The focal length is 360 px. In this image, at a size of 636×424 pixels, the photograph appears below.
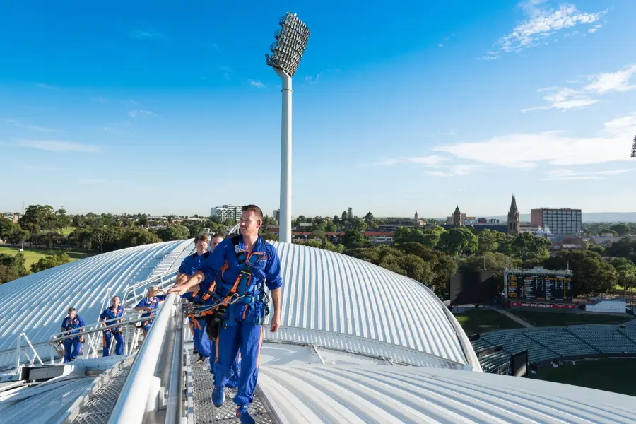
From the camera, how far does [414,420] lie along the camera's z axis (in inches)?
140

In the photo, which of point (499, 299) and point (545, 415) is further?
point (499, 299)

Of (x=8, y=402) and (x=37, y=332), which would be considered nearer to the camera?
(x=8, y=402)

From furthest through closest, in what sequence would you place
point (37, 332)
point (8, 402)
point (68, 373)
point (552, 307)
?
point (552, 307) > point (37, 332) > point (68, 373) > point (8, 402)

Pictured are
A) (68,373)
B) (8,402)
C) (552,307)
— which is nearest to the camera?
(8,402)

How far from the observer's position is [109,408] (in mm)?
3369

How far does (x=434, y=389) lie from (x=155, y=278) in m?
11.2

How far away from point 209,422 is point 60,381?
346 cm

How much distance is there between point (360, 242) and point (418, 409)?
6882 centimetres

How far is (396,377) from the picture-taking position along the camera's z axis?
5598 mm

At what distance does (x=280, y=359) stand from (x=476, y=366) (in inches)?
309

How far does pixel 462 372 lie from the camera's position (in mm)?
7094

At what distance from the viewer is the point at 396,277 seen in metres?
19.5

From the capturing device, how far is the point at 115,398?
143 inches

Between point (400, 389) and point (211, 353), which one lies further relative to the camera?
point (400, 389)

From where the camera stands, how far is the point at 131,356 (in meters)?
5.66

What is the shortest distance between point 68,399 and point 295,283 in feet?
36.1

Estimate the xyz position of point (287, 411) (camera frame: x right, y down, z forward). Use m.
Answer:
(-0.29, 1.88, 3.43)

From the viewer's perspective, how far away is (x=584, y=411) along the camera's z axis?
418 centimetres

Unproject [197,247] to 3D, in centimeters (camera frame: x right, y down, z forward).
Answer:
(-181, 54, 547)

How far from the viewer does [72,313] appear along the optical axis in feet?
27.9

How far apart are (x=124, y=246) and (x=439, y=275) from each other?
2052 inches

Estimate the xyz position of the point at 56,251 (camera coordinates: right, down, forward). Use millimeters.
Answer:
(-47010, 7169, 65500)
